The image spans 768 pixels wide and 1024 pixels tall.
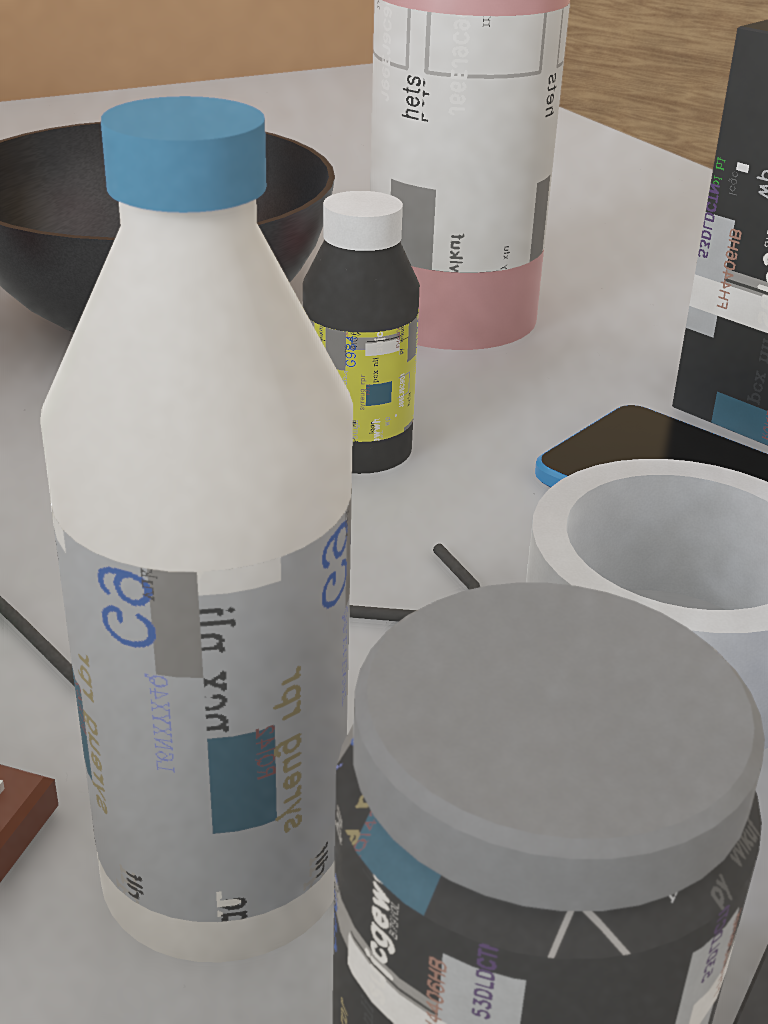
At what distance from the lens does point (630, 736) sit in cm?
19.8

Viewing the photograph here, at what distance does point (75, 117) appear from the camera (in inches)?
36.98

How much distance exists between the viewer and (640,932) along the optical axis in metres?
0.188

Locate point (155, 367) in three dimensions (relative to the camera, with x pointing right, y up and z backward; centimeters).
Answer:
(-4.3, 2.7, -23.5)

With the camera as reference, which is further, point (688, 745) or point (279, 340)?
point (279, 340)

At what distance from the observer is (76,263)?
0.536 m

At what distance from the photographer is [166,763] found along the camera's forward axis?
0.276 metres

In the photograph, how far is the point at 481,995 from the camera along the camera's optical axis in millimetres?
194

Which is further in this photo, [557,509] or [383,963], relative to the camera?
[557,509]

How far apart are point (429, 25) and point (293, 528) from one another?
0.359m

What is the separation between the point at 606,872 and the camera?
0.592ft

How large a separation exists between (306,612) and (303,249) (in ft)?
1.157

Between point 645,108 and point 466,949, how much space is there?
266.6cm

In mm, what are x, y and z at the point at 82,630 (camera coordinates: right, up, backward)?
(-65, -25, -270)

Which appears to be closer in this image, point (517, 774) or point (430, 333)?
point (517, 774)

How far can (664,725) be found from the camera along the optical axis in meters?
0.200

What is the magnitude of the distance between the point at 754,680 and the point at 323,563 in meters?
0.160

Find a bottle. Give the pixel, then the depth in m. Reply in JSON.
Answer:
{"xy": [368, 321], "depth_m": 0.477}
